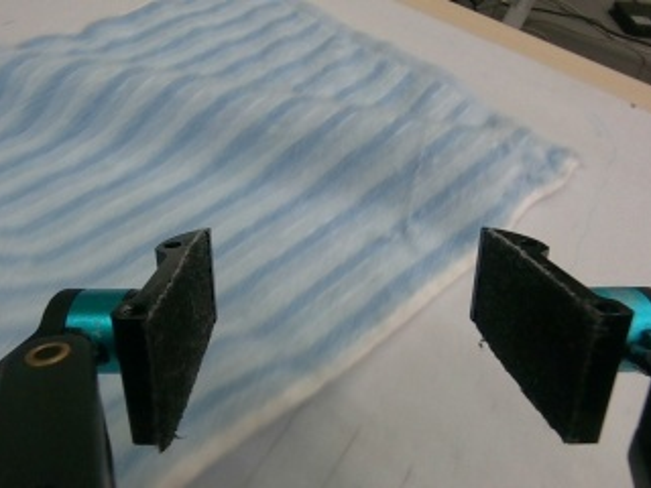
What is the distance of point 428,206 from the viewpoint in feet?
0.675

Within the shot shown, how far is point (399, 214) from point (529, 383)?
0.123m

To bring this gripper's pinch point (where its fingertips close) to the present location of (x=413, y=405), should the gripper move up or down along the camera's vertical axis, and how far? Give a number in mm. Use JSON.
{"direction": "down", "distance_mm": 49}

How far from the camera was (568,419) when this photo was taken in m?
0.074

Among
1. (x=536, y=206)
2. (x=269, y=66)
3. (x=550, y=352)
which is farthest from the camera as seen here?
(x=269, y=66)

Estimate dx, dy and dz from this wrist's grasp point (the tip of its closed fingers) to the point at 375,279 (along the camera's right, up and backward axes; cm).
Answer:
(1.8, -0.8, -6.6)

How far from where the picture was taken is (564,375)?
75 millimetres

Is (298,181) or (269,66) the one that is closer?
(298,181)

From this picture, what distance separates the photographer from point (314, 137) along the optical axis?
22.2 cm

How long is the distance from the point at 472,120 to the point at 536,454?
0.169m

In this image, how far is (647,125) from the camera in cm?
26.7

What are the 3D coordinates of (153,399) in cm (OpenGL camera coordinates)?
(-2.7, -2.4, -6.7)

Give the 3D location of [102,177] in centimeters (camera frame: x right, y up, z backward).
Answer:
(-9.8, 2.9, -18.9)

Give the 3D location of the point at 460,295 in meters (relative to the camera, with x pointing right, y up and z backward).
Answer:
(0.054, -0.021, -0.181)

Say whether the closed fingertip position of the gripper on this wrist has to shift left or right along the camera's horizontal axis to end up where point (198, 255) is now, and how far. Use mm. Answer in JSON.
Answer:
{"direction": "left", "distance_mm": 29}

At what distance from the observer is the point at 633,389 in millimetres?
168

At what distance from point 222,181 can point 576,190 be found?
0.568 feet

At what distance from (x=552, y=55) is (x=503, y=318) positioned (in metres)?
0.280

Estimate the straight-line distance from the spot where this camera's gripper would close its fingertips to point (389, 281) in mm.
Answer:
71

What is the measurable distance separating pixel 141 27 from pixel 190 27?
29mm

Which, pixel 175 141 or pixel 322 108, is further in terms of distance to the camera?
pixel 322 108

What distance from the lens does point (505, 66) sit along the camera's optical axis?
0.932 feet

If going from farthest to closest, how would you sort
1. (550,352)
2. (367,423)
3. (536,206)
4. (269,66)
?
(269,66) > (536,206) > (367,423) > (550,352)

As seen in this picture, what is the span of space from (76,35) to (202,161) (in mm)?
127

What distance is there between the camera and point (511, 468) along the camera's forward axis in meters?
0.146

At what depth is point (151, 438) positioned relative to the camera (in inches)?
2.67
